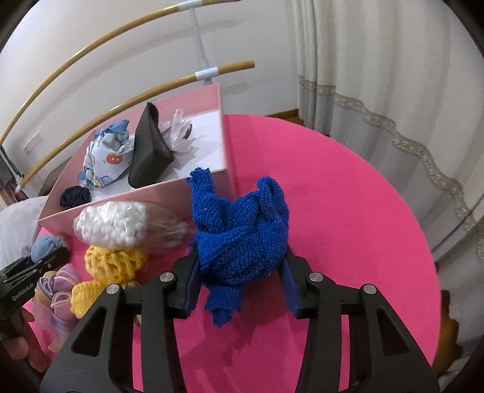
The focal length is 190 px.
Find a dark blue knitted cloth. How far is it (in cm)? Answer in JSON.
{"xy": [242, 236], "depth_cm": 9.0}
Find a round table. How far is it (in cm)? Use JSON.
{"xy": [333, 212], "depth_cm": 14.5}
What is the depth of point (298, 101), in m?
1.55
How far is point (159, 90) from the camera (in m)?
0.86
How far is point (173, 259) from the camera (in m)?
0.14
